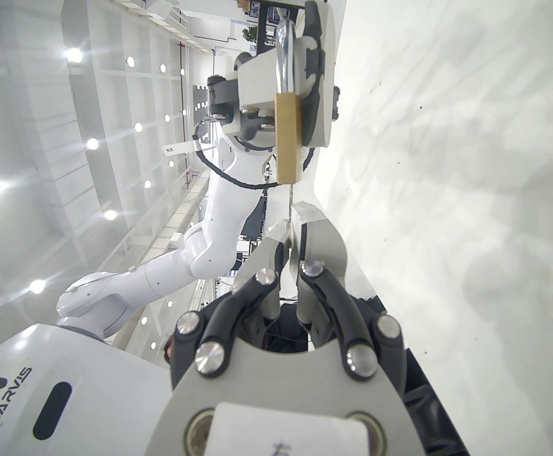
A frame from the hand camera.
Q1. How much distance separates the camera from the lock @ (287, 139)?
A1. 8.7 centimetres.

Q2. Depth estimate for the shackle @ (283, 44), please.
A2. It's about 7.6 centimetres away.

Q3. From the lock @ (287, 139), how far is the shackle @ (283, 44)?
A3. Just about 3.4 centimetres.

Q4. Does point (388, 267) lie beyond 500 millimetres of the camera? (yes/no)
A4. no

